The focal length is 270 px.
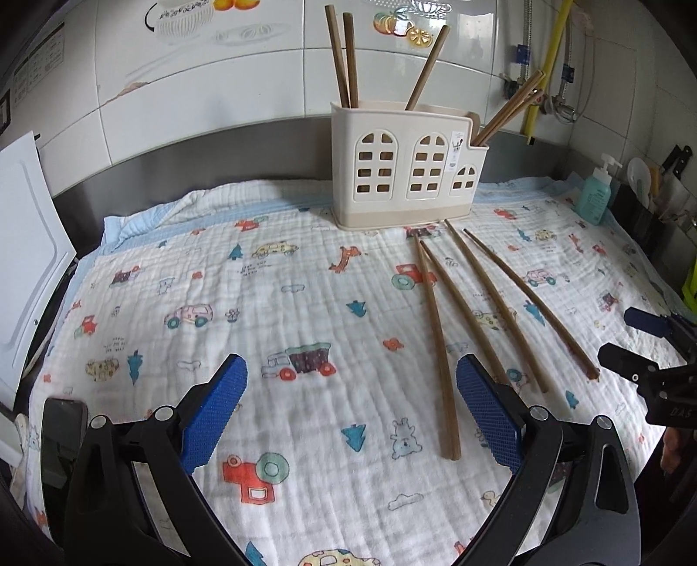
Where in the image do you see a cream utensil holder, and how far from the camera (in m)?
[407,170], 0.268 m

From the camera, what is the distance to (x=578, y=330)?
0.20m

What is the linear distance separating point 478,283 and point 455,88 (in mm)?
347

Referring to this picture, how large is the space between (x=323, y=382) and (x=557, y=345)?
213 mm

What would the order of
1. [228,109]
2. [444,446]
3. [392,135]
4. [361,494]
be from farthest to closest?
[228,109], [392,135], [444,446], [361,494]

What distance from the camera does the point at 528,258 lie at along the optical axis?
0.28 m

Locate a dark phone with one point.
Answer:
[61,436]

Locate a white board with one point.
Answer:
(26, 261)

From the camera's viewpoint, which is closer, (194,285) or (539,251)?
(194,285)

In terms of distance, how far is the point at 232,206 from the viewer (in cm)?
33.5

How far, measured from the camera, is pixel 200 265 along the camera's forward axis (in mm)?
260

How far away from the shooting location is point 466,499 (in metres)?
0.11

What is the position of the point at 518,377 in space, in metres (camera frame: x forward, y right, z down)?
(0.175, 0.133, 0.076)

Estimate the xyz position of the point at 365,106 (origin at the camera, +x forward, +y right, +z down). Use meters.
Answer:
(0.259, 0.016, -0.200)

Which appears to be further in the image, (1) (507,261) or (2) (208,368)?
(1) (507,261)

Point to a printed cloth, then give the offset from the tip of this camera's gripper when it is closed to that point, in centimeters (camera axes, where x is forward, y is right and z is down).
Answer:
[244,301], offset (9.6, -9.5, -1.7)

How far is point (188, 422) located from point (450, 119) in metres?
0.31

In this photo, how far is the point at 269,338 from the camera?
20.1cm

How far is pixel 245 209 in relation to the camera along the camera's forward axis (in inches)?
13.21

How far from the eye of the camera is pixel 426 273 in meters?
0.25

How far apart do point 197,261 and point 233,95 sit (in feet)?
0.78
